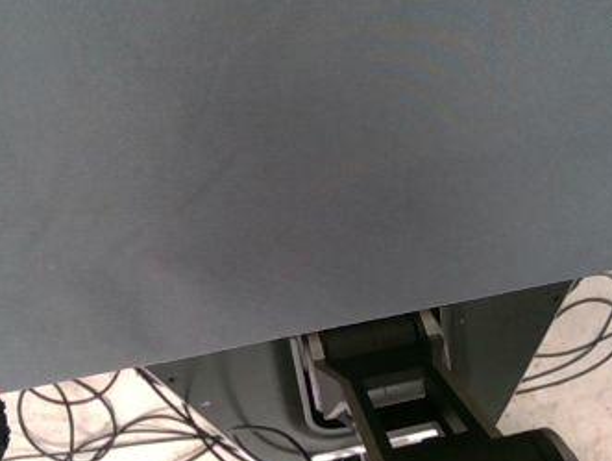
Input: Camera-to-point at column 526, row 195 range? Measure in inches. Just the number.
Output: 10.0
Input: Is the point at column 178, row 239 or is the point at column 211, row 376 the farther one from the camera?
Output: point at column 211, row 376
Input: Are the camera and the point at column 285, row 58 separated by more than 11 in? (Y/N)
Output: N.
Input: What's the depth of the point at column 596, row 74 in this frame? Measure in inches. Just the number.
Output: 9.4
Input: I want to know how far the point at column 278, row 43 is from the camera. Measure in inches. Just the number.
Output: 8.6
